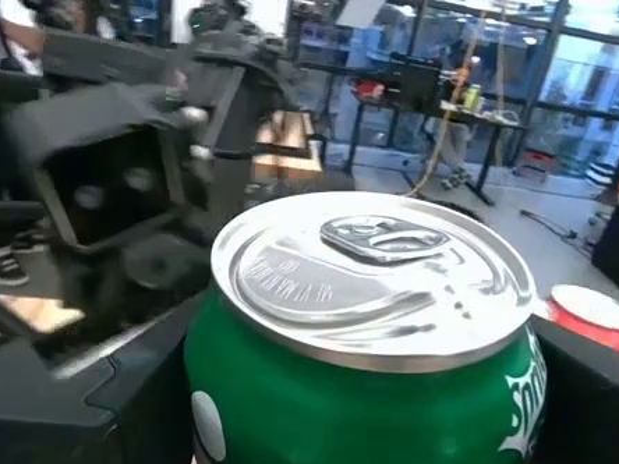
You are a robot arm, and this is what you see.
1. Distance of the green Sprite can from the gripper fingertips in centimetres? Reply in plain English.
About 5.2 cm.
